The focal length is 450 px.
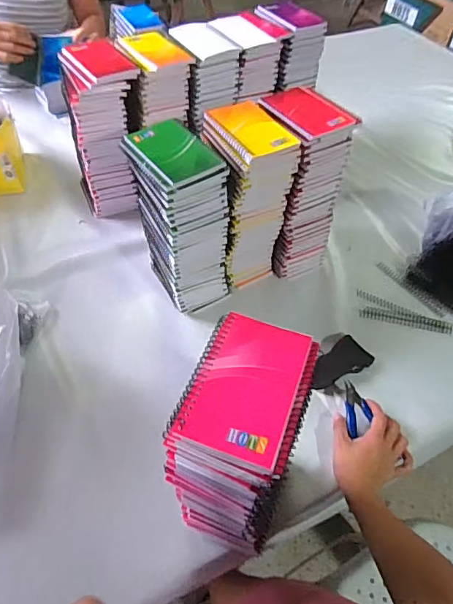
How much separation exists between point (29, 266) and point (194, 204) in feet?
1.232

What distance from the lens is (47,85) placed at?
3.403 feet

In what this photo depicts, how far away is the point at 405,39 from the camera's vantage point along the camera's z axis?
1.524 m

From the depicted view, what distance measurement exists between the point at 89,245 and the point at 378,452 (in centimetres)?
60.5

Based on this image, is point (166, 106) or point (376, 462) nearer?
point (376, 462)

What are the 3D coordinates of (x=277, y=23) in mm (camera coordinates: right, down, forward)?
(96, -531, 857)

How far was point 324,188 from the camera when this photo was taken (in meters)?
0.708

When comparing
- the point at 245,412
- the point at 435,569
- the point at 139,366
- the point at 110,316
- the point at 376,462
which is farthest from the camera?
the point at 110,316

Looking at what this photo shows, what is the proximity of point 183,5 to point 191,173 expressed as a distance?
94.98 inches

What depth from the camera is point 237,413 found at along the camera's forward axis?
352 mm

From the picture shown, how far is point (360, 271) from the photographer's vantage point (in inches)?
32.58

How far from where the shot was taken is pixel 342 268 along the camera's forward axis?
2.708 ft

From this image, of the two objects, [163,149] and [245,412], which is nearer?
[245,412]

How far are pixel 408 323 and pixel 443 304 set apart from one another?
87mm

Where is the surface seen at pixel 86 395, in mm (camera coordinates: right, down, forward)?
(-199, 133, 629)

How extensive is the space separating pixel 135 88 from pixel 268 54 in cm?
27.1

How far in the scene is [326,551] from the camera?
3.837 feet

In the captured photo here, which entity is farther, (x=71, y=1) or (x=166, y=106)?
(x=71, y=1)

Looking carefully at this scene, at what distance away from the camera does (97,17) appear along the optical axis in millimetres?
1201

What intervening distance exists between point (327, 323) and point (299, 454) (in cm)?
23.1

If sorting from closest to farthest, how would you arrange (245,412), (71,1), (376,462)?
(245,412), (376,462), (71,1)

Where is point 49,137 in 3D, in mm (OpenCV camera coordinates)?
(-415, -385, 1032)

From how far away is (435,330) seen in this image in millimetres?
741
